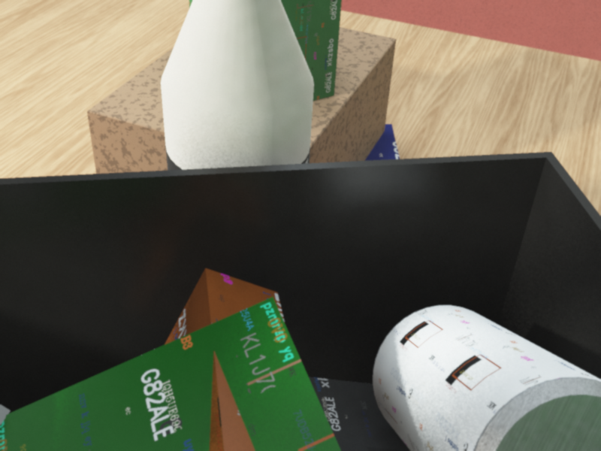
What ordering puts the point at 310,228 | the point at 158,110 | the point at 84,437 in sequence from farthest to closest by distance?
the point at 158,110, the point at 310,228, the point at 84,437

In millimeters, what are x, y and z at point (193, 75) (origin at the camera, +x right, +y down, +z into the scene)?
(-49, -69, 346)

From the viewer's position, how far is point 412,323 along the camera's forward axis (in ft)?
1.095

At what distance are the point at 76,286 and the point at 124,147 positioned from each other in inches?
6.60

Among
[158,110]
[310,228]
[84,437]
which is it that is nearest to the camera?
[84,437]

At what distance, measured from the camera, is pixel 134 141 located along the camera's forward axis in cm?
50.4

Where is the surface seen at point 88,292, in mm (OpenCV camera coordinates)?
(-104, 33, 369)

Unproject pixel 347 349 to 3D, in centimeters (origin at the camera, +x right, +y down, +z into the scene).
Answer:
(2.7, 7.0, 42.5)

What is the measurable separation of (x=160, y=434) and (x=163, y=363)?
0.104 feet

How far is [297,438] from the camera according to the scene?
254mm

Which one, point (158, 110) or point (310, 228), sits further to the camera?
point (158, 110)

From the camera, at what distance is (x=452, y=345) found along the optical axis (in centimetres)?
29.1

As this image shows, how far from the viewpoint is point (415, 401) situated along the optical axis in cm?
28.7

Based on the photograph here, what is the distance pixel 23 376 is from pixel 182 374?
0.503ft

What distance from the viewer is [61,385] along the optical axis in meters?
0.407

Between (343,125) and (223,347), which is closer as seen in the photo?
(223,347)

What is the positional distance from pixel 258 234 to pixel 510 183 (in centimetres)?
12.6

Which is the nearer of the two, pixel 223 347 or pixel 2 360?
pixel 223 347

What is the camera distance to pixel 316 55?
0.507m

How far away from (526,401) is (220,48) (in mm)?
201

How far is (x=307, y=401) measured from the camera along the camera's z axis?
264 mm

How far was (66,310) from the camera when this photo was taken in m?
0.375

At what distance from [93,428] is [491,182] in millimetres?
213
